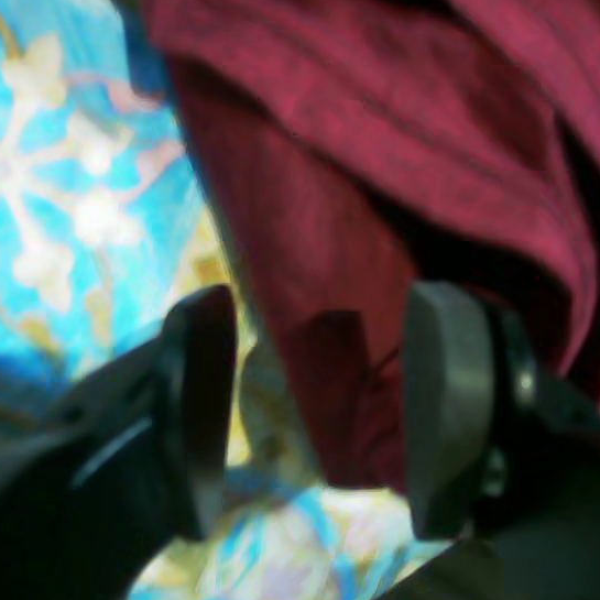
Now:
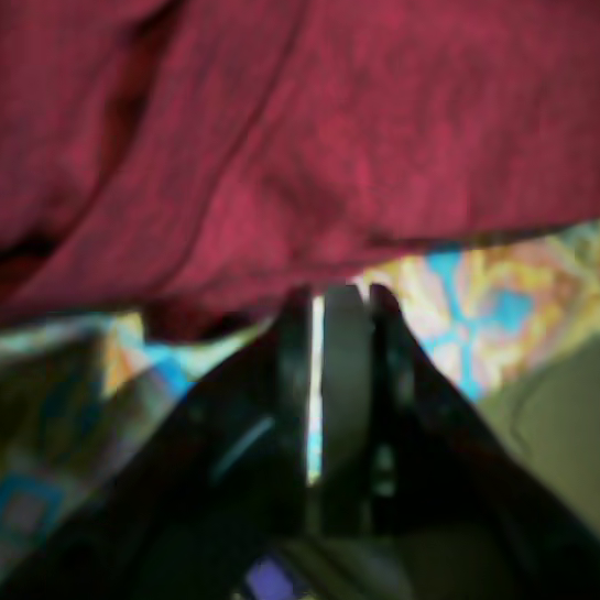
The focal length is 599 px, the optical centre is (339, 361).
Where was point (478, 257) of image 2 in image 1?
hidden
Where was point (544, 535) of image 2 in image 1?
on the gripper
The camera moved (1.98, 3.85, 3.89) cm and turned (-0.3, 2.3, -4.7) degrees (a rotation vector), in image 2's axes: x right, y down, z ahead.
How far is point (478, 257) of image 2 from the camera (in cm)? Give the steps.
Match in image 1: hidden, so can't triangulate
Depth by eye ≈ 18.0 cm
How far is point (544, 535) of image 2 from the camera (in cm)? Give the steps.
Match in image 1: it moves with the camera, so can't triangulate
Depth by eye ≈ 6.5 cm
